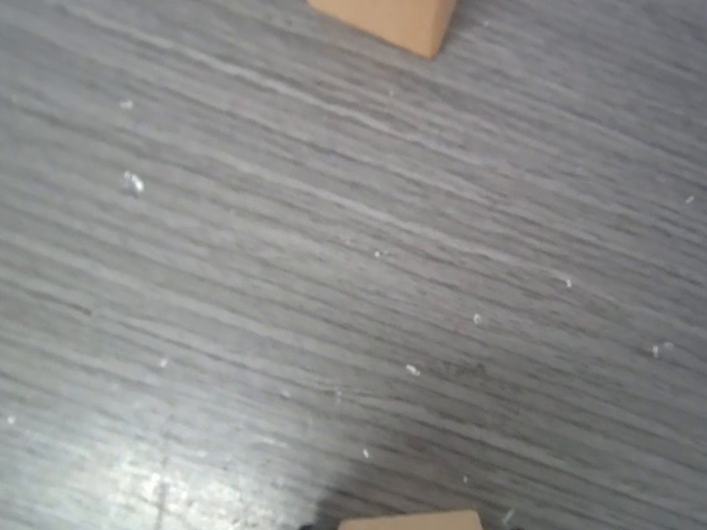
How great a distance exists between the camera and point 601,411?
90 mm

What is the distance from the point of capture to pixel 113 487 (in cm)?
10.5

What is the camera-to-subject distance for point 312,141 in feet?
0.332

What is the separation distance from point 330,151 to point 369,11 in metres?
0.026

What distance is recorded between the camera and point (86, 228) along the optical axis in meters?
0.108

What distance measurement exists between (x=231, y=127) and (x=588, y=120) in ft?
0.248

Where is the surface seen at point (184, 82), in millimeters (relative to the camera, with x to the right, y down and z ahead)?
(-34, -35, 106)

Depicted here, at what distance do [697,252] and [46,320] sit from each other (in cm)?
13.9

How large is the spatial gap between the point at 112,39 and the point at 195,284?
51mm

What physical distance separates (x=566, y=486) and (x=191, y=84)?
0.113m

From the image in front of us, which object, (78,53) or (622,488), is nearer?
(622,488)

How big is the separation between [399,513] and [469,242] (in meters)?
0.056

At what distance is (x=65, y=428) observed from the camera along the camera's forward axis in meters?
0.107

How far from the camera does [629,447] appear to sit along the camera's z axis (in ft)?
0.290

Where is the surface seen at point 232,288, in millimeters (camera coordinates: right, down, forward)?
(-24, 5, 103)

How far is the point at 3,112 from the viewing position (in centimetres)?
11.1

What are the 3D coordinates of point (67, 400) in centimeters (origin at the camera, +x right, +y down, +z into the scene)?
(-5.8, 2.7, 10.7)

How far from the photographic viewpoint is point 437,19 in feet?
0.273

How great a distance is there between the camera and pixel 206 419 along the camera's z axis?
0.337 ft
